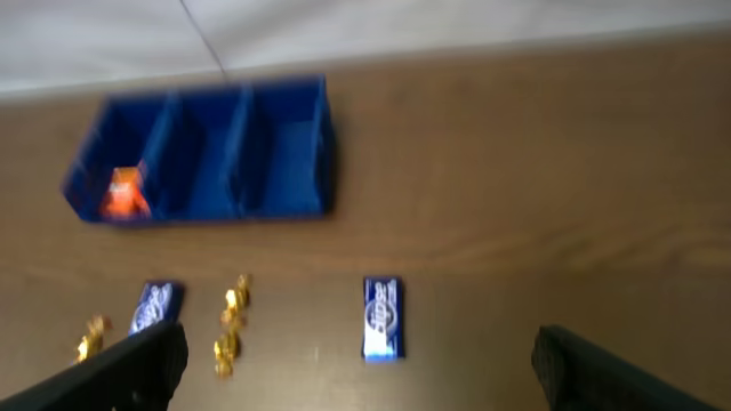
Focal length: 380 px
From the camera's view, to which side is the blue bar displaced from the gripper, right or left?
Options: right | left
left
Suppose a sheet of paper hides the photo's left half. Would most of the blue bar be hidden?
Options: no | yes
yes
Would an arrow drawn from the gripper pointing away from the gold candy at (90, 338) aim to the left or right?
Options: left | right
right
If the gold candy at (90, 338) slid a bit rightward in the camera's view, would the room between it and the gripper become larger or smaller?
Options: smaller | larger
smaller
